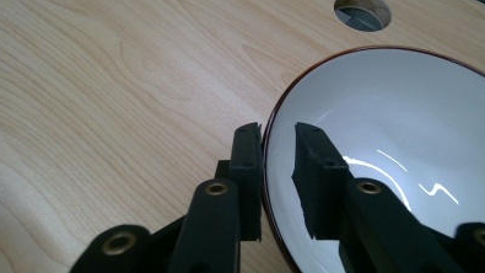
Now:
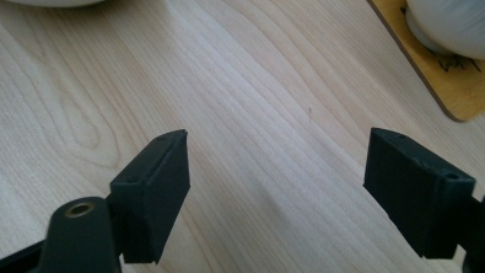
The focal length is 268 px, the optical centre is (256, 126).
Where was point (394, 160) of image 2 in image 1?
on the gripper
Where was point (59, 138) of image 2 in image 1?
out of view
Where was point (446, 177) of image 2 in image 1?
on the gripper
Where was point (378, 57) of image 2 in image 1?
out of view
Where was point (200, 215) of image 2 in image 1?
out of view
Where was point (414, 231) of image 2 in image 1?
on the gripper
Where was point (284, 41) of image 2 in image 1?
out of view
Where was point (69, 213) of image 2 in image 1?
on the gripper
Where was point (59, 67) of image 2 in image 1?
out of view
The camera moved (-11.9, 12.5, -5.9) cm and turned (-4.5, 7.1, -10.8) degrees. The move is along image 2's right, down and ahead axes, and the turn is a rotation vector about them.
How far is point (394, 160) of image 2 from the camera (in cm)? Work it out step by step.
Match in image 1: it moves with the camera, so can't triangulate
Estimated depth ~ 8.2 cm
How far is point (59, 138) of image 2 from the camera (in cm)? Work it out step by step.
Match in image 1: out of view, so can't triangulate
Estimated depth ~ 12.6 cm
